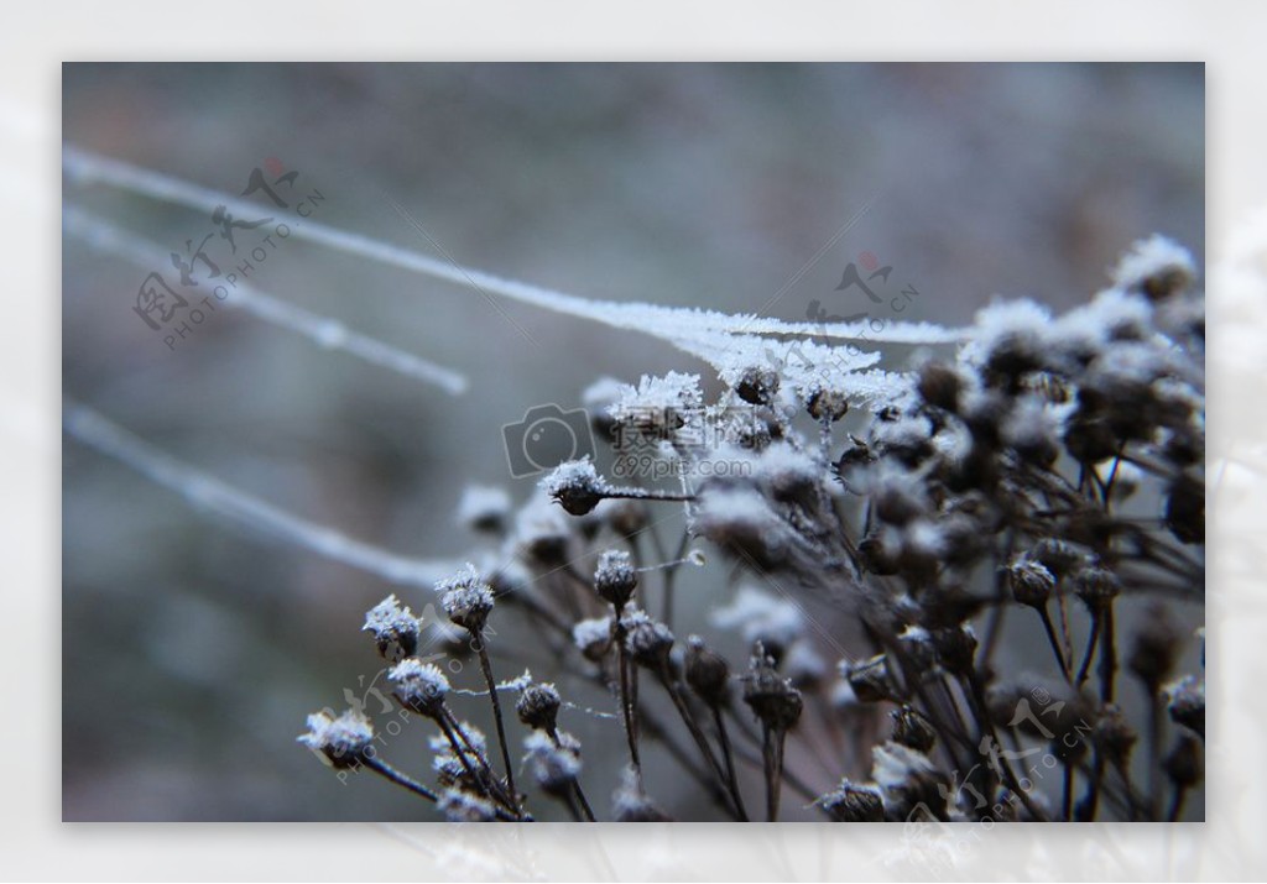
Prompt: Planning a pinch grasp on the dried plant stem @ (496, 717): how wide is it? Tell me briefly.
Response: I'd put it at 0.1 centimeters.

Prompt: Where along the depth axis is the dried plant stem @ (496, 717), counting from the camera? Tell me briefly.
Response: It's about 20.1 centimeters away.

